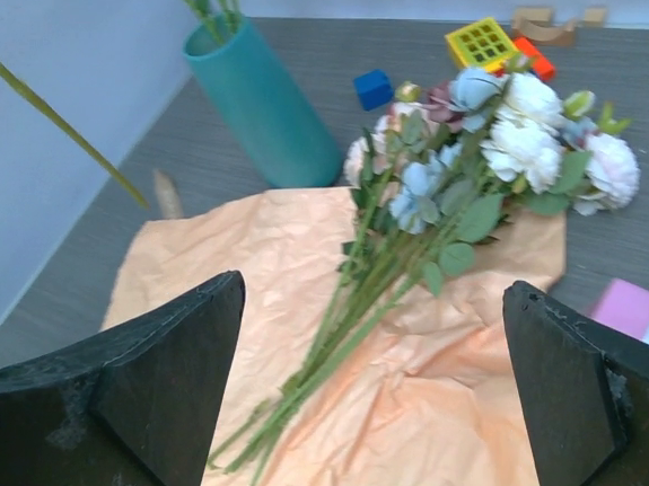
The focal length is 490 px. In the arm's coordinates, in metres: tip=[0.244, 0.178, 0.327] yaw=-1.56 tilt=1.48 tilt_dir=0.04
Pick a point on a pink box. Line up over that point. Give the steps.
Pink box: pixel (631, 309)
Where the gripper would land: (490, 452)
Error right in the picture ≈ 0.093 m
Error up in the picture ≈ 0.033 m
Picture right, in the arm's axes = (cos(yaw), sin(yaw)) = (cos(-1.56), sin(-1.56)) = (0.011, -1.000)
Picture up, in the arm's axes = (-sin(yaw), cos(yaw)) = (1.000, 0.011)
Move = error right · picture right + error up · picture up = 0.093 · (0.011, -1.000) + 0.033 · (1.000, 0.011) = (0.034, -0.093) m
Goal = tip + move = (0.244, 0.178) + (0.034, -0.093) = (0.278, 0.085) m
Distance to move = √(0.034² + (-0.093)²) = 0.099 m
Lined up to begin with (within 0.02 m)? 0.099 ≥ 0.02, so no
